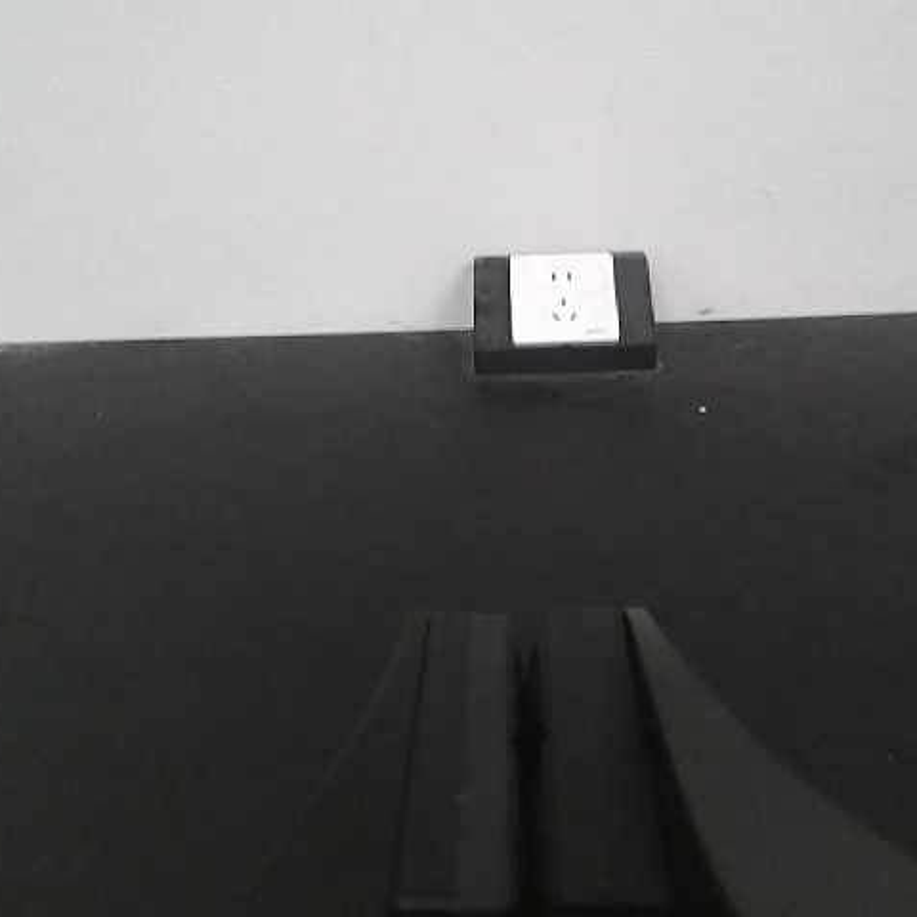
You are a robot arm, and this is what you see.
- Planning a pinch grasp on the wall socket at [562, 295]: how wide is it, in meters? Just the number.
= 0.084
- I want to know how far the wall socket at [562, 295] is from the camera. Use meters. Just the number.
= 0.757
